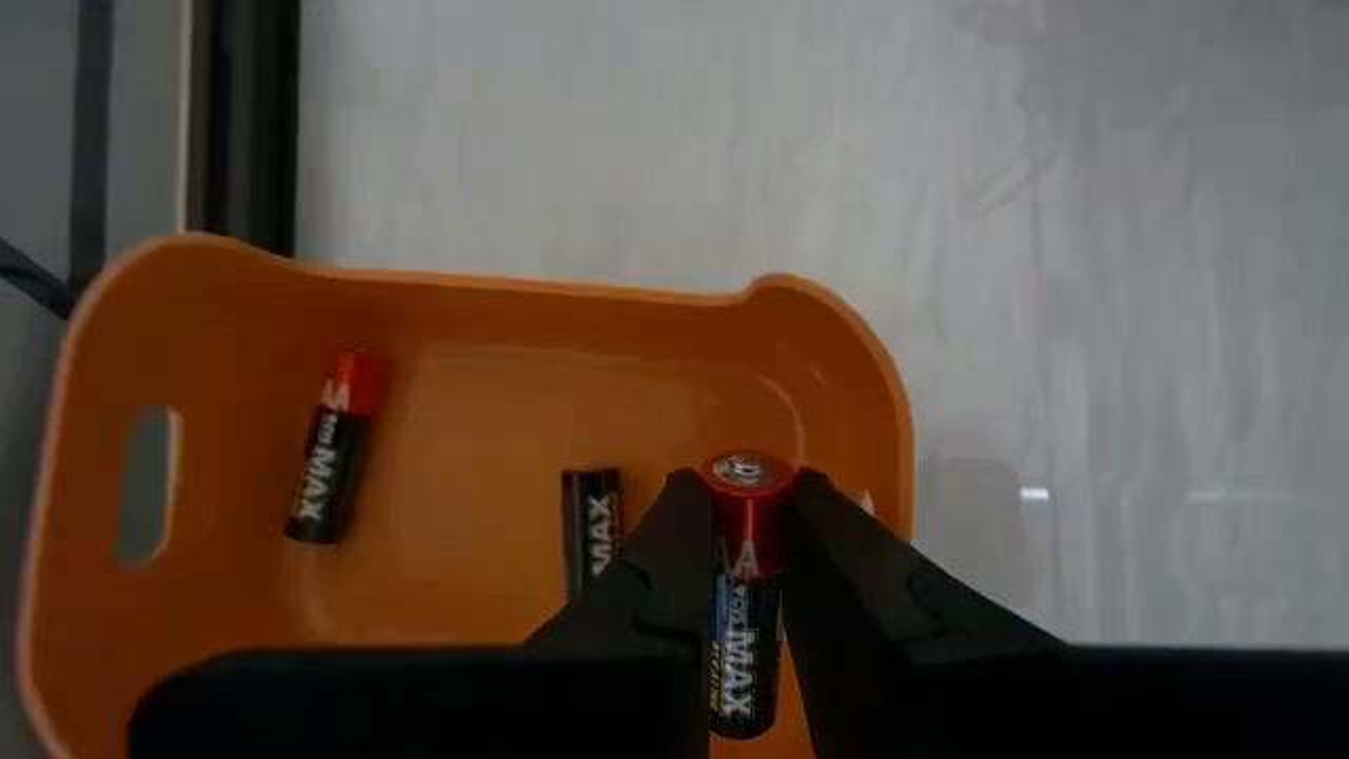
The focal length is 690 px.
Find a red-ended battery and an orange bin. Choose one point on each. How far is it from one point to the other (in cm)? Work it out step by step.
Red-ended battery: pixel (359, 376), depth ≈ 16.5 cm
Orange bin: pixel (559, 376), depth ≈ 16.6 cm
Difference across the image ≈ 4.9 cm
Depth difference = 16.6 − 16.5 = 0.1 cm
Total distance = √(difference across the image² + depth difference²) = √(4.9² + 0.1²) = 4.9 cm
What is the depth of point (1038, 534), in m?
0.152
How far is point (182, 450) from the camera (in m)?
0.142
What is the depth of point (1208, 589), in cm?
14.6
